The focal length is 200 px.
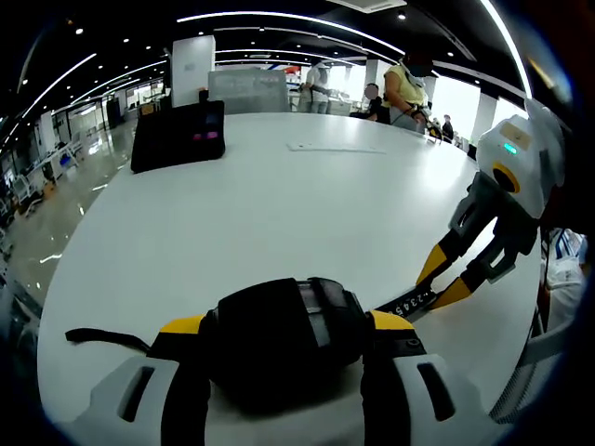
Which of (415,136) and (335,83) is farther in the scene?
(335,83)

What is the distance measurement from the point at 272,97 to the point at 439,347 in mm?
1239

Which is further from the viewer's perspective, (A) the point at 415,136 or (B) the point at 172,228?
(A) the point at 415,136

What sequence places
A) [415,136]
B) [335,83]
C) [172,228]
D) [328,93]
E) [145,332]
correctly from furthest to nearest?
[335,83], [328,93], [415,136], [172,228], [145,332]

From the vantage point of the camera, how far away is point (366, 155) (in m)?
0.47

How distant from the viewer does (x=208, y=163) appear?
36.3 centimetres

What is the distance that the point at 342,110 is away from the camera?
9.170 feet

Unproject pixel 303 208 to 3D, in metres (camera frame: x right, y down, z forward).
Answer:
(0.014, -0.025, 0.266)

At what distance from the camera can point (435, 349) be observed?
127 millimetres

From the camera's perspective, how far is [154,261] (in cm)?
17.4

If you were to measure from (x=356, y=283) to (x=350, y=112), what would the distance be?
3419 mm

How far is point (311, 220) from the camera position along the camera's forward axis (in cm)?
24.9

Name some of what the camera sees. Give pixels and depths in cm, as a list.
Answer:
- black tape measure case [284,335]: 6.8 cm
- blade [410,299]: 15.2 cm

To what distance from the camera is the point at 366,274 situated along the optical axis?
0.19m

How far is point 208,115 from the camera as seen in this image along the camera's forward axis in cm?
36.1

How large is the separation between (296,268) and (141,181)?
35.7 cm

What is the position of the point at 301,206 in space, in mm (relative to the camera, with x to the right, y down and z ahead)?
(11, -28, 270)

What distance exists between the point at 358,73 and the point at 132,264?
7.22 meters
